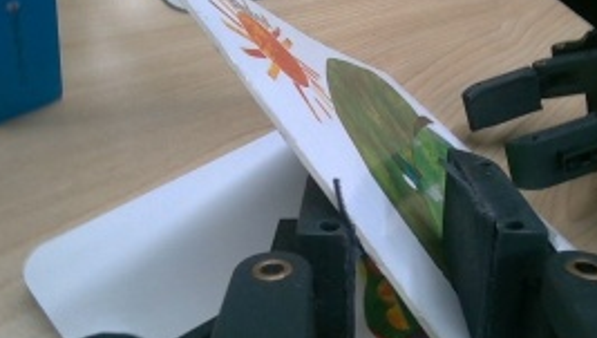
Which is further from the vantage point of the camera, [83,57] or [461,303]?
[83,57]

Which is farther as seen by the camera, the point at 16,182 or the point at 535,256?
the point at 16,182

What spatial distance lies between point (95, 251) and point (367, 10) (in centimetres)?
23.2

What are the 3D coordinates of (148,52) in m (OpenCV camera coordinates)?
(-0.069, -0.054, 0.233)

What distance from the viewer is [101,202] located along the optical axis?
180 mm

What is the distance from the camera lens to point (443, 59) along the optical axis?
0.314 meters

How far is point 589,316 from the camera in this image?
0.056 m

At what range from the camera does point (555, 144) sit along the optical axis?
18.6 centimetres

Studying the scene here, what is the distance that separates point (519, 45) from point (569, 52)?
0.132m

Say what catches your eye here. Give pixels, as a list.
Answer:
- cover (323, 88)

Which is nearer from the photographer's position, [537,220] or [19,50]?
[537,220]

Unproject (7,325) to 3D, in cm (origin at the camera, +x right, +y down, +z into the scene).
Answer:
(-8.3, 4.5, 14.8)

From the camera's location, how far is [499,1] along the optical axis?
15.92 inches

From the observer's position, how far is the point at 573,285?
63 millimetres

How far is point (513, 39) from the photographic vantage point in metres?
0.367

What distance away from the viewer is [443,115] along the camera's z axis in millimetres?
275

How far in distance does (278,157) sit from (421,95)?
0.361 ft

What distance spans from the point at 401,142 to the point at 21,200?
13.0 centimetres
